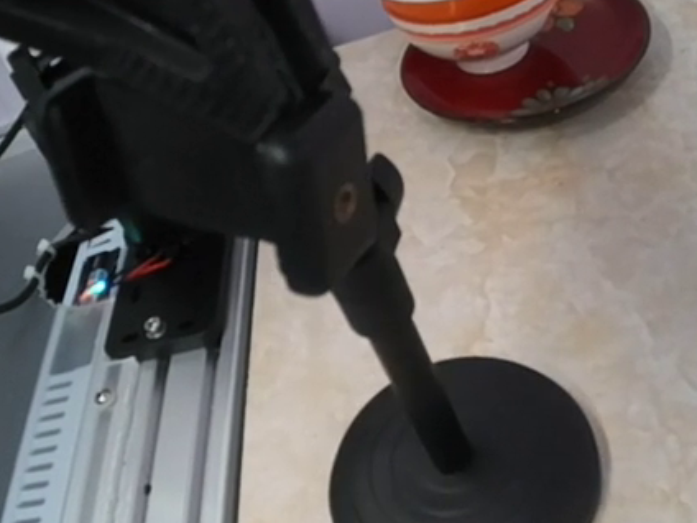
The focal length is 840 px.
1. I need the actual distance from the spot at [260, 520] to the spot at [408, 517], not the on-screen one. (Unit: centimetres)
7.6 cm or so.
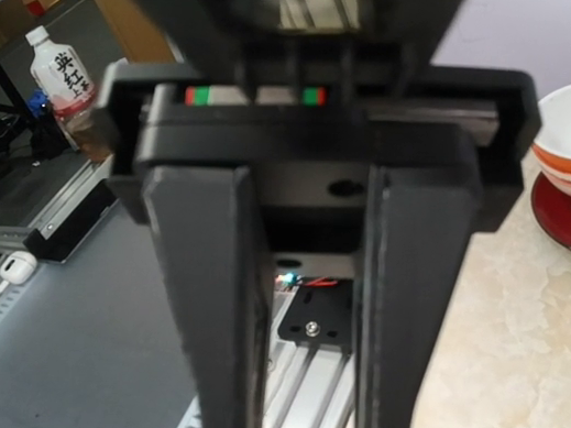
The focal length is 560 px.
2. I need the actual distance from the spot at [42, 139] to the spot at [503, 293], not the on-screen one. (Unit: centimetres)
330.4 cm or so.
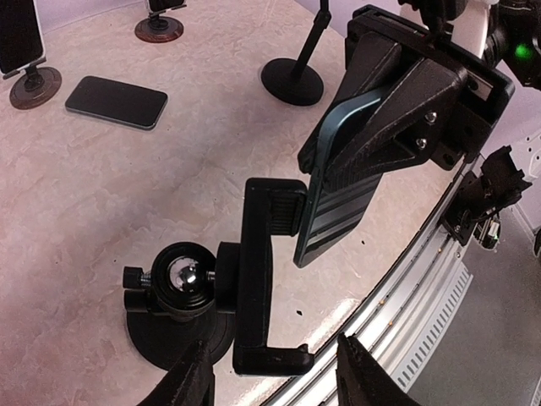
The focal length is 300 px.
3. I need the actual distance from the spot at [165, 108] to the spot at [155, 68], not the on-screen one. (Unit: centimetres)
9.5 cm or so.
